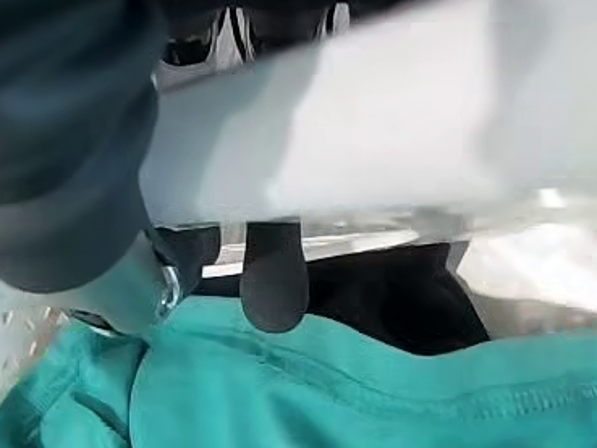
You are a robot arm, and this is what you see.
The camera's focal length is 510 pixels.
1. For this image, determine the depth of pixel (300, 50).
7.4 centimeters.
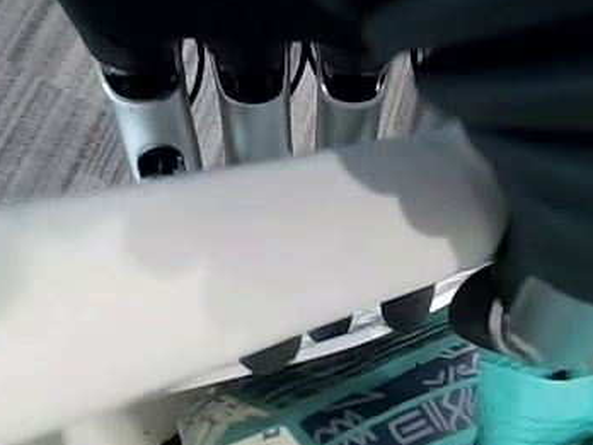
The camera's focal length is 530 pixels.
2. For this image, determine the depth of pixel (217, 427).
10.0 centimeters.
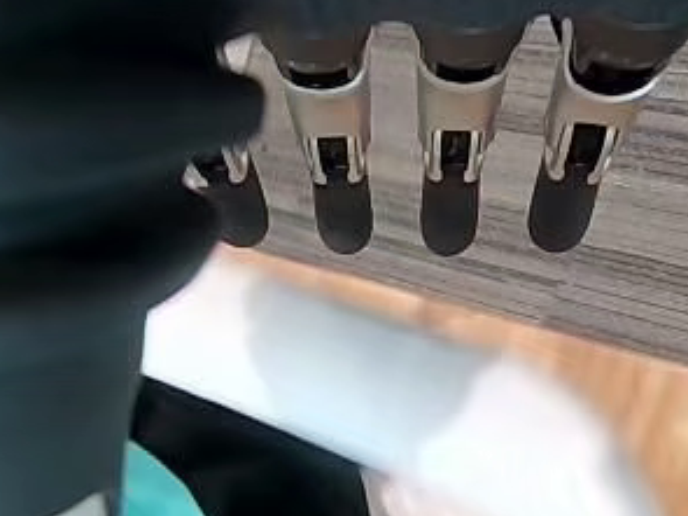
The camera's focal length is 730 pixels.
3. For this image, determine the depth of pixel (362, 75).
14.2 centimeters.
